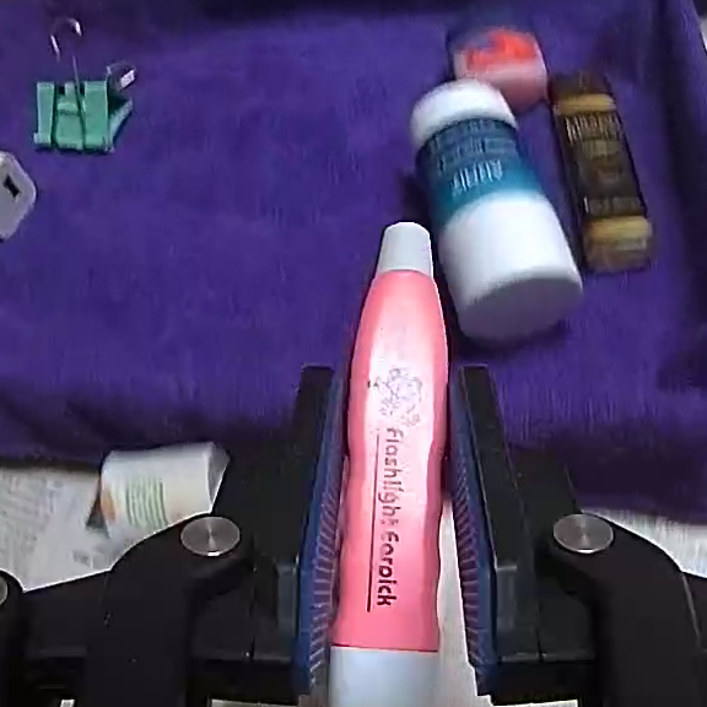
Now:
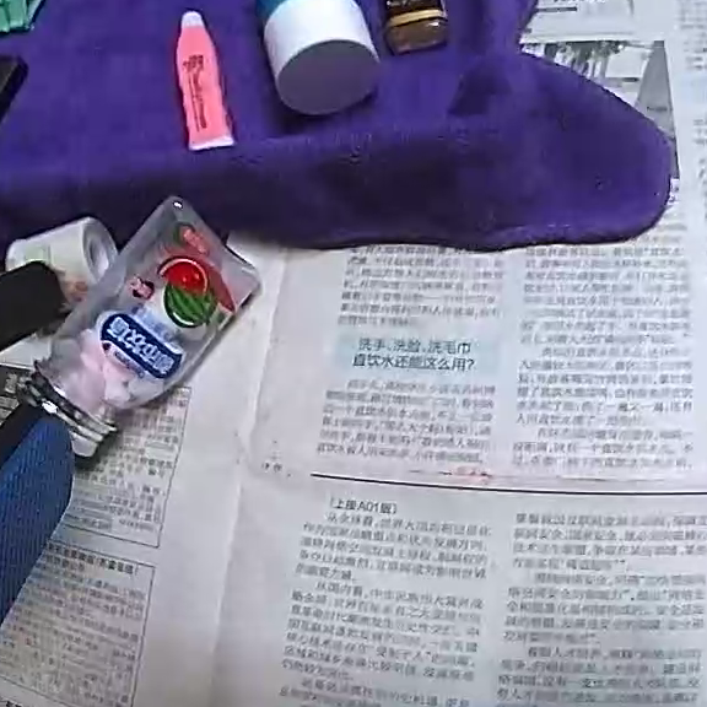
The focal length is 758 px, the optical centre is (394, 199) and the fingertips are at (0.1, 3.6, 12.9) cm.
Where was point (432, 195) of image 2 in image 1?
[674, 477]
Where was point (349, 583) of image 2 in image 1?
out of view
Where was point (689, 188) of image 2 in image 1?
out of view
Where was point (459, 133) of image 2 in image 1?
out of view
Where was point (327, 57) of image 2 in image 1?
[538, 288]
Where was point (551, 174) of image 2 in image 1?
out of view
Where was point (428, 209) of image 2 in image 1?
[663, 489]
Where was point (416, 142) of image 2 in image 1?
[668, 426]
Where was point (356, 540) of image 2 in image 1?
out of view
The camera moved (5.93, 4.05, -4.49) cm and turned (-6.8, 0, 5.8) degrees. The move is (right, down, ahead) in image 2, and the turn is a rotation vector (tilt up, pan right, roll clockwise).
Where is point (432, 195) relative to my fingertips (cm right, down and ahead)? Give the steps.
In image 1: (674, 477)
Lens distortion: too large to triangulate
Depth by eye ≈ 21.5 cm
Right of the camera = (x − centre x) × depth ÷ focal length = (432 − 394) × 21.5 ÷ 758 = 1.1 cm
Down from the camera = (y − centre y) × depth ÷ focal length = (195 − 199) × 21.5 ÷ 758 = -0.1 cm
From the fingertips = (right, down, depth) − fingertips = (1.1, -0.1, 21.5) − (0.1, 3.6, 12.9) = (1.0, -3.7, 8.6) cm
Between the fingers? no
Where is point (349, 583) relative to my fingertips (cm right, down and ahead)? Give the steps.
In image 1: out of view, so can't triangulate
Depth by eye ≈ 18.1 cm
Right of the camera ≈ -1.2 cm
Down from the camera ≈ 10.1 cm
From the fingertips = (right, down, depth) − fingertips = (-1.2, 10.1, 18.1) − (0.1, 3.6, 12.9) = (-1.3, 6.5, 5.2) cm
Between the fingers? no
